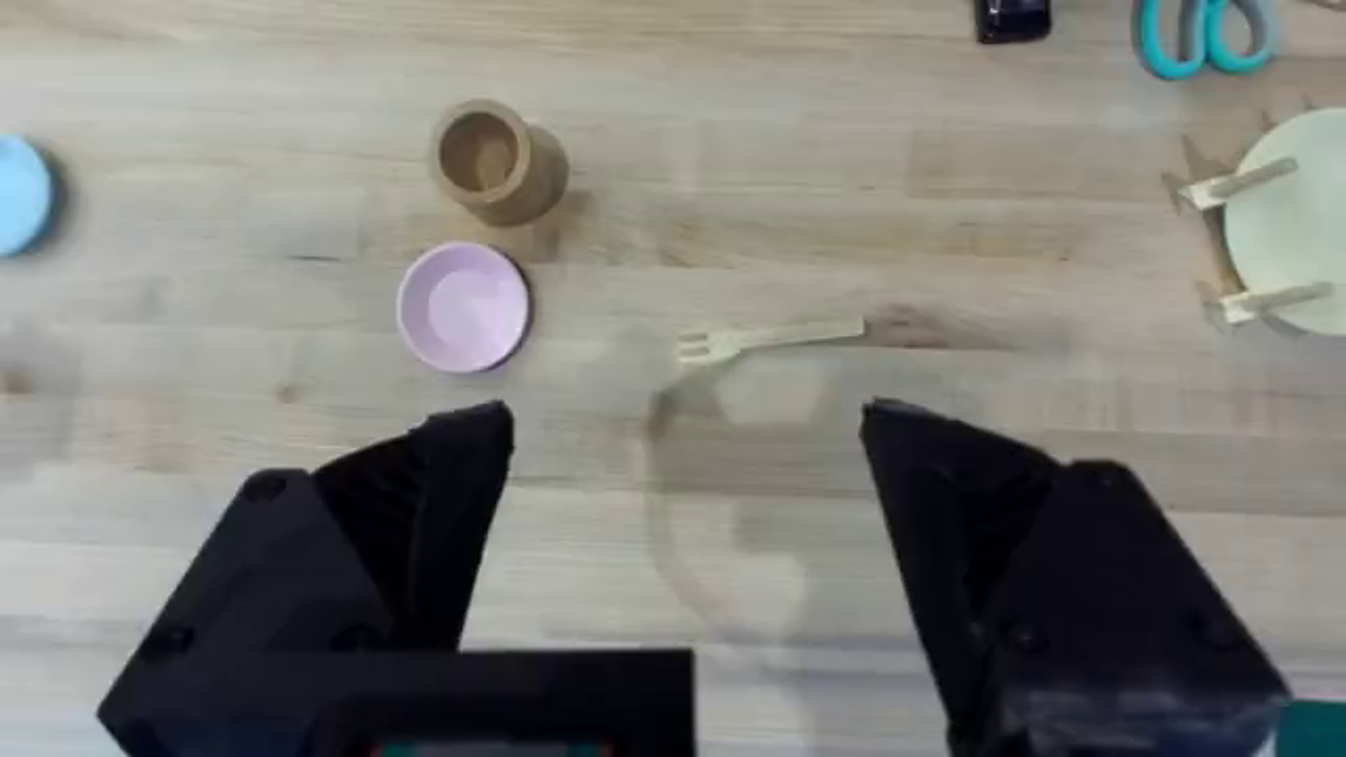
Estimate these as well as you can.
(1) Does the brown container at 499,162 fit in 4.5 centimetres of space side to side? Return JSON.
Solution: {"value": false}
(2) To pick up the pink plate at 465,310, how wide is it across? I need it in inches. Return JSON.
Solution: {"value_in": 3.2}
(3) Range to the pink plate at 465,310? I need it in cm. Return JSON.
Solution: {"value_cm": 46.9}
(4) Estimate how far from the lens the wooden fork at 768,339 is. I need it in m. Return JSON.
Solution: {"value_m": 0.462}
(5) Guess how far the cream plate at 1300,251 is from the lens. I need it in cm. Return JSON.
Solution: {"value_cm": 40.7}
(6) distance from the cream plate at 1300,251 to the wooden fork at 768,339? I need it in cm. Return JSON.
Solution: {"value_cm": 28.5}
